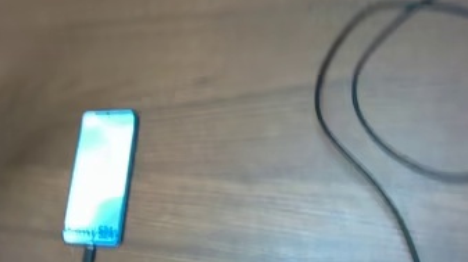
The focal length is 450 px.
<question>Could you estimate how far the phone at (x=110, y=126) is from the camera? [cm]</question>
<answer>54.4</answer>
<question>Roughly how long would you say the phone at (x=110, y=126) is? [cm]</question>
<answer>16.2</answer>
